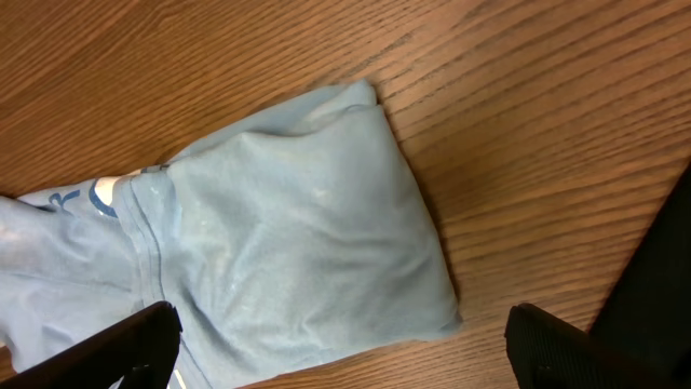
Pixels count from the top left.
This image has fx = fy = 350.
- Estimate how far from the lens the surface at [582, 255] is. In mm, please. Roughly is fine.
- Around 219 mm.
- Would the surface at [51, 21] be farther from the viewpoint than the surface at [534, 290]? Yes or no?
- Yes.
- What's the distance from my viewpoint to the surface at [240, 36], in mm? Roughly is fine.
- Around 237 mm.
